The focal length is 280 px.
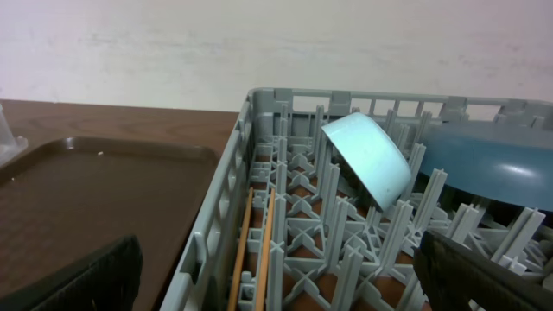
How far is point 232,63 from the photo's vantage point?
0.568m

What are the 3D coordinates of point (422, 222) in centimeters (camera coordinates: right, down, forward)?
(16.5, 7.6, 30.9)

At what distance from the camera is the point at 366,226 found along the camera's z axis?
31.3cm

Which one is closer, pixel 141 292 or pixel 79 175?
pixel 141 292

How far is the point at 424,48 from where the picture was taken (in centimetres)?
53.8

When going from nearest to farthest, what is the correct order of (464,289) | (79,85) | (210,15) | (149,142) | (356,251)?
(464,289) → (356,251) → (149,142) → (210,15) → (79,85)

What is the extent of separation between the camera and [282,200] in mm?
233

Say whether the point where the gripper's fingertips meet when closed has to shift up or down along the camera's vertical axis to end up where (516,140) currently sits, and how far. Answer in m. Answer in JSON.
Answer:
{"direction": "up", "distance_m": 0.049}

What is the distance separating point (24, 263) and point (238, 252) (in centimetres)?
21.4

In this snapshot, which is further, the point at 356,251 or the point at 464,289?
the point at 356,251

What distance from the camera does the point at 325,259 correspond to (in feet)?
0.888

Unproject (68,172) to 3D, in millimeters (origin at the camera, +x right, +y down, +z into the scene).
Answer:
(-300, 27, 407)

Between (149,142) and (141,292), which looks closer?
(141,292)

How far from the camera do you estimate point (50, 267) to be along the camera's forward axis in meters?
0.273

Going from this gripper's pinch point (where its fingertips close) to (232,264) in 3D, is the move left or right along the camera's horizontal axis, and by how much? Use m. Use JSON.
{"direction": "left", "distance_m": 0.040}

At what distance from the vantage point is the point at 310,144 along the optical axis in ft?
1.532

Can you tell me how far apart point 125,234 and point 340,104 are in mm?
358

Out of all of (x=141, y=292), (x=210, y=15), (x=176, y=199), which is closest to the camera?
(x=141, y=292)

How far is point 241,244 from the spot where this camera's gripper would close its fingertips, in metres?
0.202

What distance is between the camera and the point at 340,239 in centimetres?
25.1

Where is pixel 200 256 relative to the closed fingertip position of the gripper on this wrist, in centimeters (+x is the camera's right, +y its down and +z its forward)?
(-5.0, 3.5, 9.6)

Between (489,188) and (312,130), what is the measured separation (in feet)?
0.868

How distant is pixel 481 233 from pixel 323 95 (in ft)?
0.919

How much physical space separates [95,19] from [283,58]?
0.376 metres

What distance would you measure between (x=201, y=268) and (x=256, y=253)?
0.107m

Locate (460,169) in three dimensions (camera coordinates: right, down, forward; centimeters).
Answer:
(19.2, 1.6, 28.7)

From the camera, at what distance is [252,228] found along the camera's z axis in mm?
318
